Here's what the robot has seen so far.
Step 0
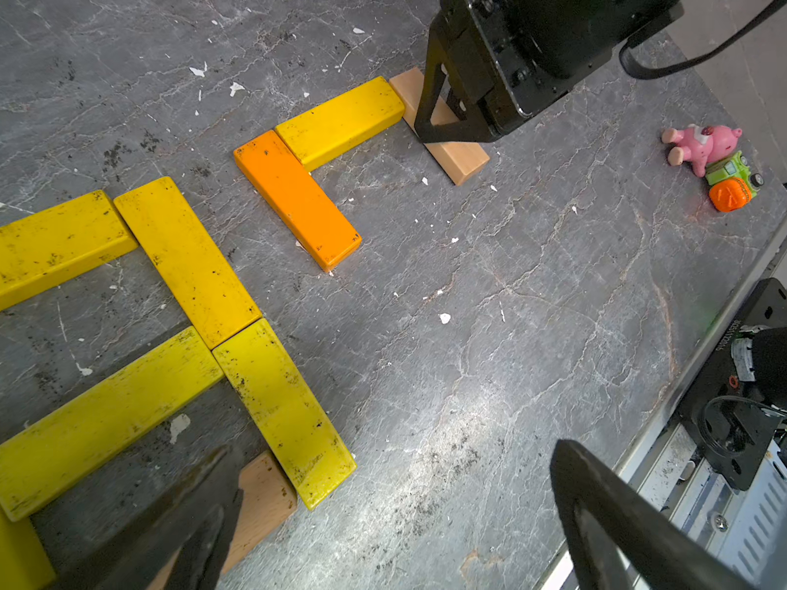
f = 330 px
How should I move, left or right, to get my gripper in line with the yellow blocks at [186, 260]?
Left.
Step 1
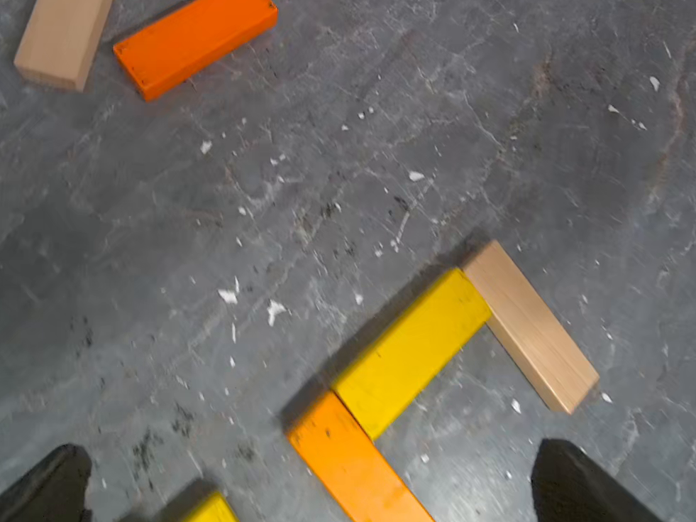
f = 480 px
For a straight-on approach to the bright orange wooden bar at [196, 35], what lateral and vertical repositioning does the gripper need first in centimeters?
6.3 cm to the left, 4.9 cm up.
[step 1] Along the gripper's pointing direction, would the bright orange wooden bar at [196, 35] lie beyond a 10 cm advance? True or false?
True.
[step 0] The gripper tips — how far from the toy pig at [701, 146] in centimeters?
~41.7 cm.
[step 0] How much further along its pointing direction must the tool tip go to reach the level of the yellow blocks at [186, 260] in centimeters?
~9.7 cm.
